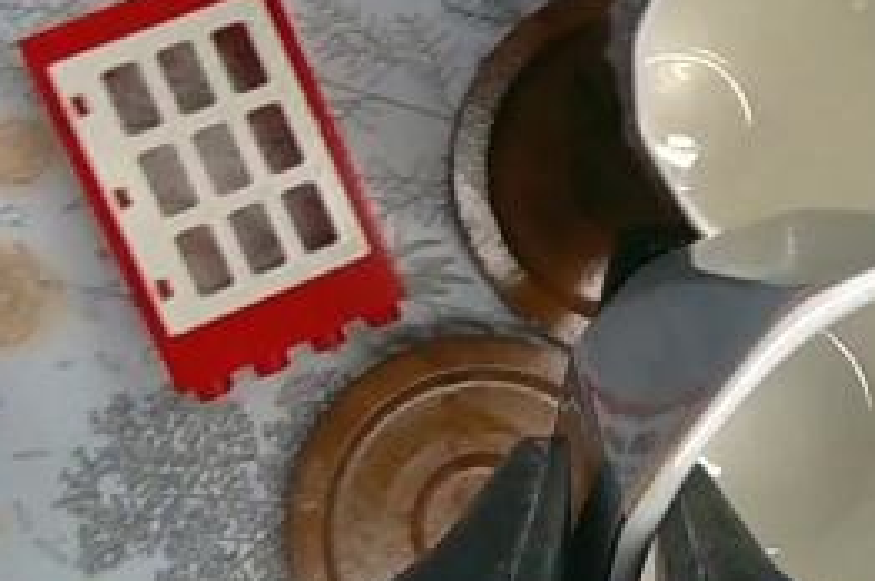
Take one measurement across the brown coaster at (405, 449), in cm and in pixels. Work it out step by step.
Physical span: about 8.8 cm
Opposite edges: (291, 562), (518, 341)
Span in pixels = sqrt((518 - 291)^2 + (562 - 341)^2) = 317 px
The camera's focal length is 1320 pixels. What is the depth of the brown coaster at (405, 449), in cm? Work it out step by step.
Distance from the camera = focal length * physical span / span in pixels = 1320 * 8.8 / 317 = 36.6 cm
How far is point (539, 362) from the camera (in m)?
0.375
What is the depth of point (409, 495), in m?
0.369
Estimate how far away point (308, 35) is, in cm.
36.5
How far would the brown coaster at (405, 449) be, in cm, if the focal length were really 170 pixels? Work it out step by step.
Distance from the camera = focal length * physical span / span in pixels = 170 * 8.8 / 317 = 4.7 cm
